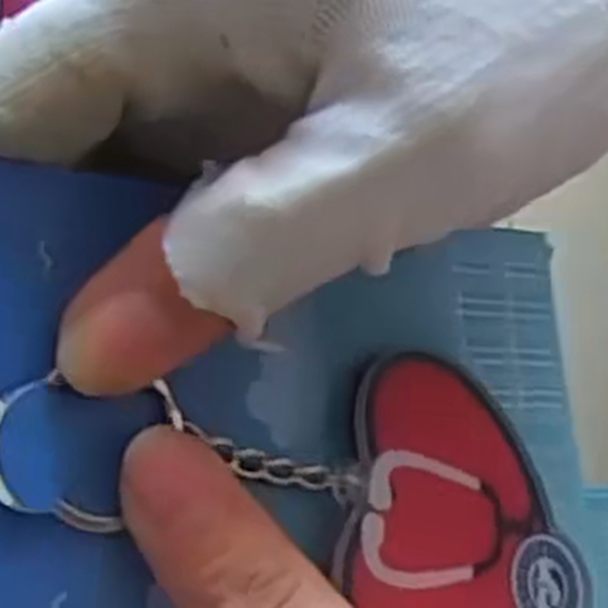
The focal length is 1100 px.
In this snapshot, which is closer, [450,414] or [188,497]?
[188,497]

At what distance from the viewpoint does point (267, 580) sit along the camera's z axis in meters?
0.148

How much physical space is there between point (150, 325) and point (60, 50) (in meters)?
0.040

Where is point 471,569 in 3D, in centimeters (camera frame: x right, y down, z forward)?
(2.7, 4.3, 18.5)

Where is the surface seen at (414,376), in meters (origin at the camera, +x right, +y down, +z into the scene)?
(0.018, 0.012, 0.188)

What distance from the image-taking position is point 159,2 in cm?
14.3

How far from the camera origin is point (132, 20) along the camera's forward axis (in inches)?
5.63

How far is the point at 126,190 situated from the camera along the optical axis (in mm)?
160

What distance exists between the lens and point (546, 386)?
0.690 feet

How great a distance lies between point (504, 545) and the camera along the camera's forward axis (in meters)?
0.191

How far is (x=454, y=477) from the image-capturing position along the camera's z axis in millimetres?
189

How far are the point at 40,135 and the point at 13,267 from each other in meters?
0.019

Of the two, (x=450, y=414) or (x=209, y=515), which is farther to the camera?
(x=450, y=414)

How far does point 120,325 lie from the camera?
150mm

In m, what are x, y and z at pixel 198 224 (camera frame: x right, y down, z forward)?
(-0.014, -0.011, 0.144)

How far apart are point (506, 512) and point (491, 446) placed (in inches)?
0.44

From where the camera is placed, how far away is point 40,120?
144 mm

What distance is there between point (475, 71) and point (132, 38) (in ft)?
0.149

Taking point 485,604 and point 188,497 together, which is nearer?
point 188,497
